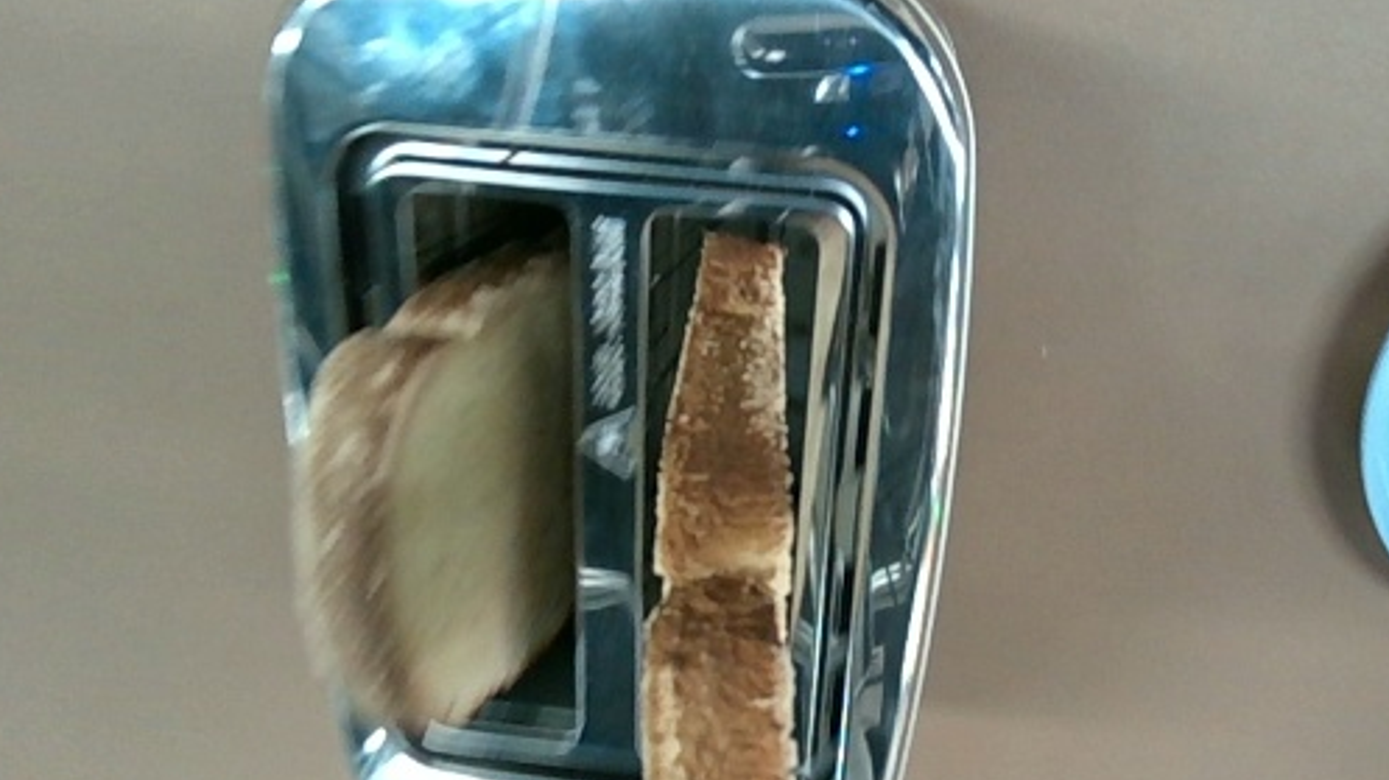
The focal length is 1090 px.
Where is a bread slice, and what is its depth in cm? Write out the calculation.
Location: (431, 515)
Opposite edges: (432, 284), (438, 720)
Apparent size = √((438 − 432)² + (720 − 284)²) = 436 px
Real size ≈ 9.6 cm
Distance from the camera = focal length × real size / apparent size = 1090 × 9.6 / 436 = 24.0 cm
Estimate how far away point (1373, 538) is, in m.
0.433
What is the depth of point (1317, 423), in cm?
41.7
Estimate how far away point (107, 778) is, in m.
0.540
